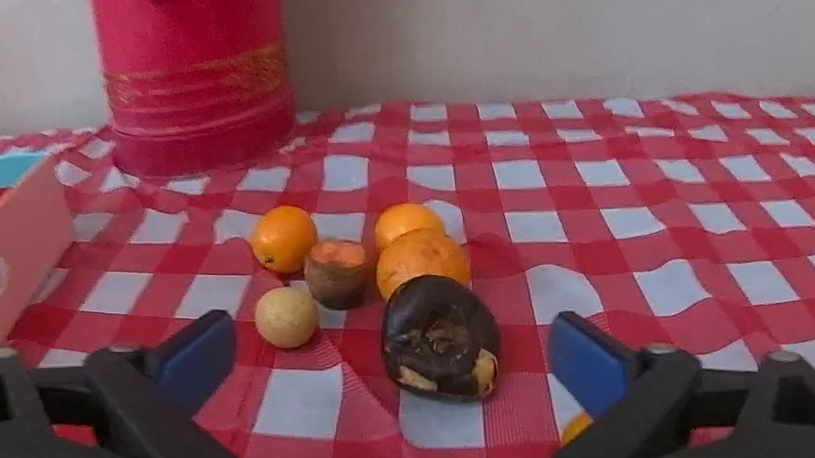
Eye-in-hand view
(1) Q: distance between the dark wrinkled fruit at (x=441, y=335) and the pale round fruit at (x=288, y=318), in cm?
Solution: Around 6.0 cm
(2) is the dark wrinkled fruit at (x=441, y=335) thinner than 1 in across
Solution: No
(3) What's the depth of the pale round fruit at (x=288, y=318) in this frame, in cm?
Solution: Around 20.9 cm
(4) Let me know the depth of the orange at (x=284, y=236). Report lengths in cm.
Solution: Around 25.7 cm
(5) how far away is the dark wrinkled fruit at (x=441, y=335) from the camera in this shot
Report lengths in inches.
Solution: Around 7.4 in
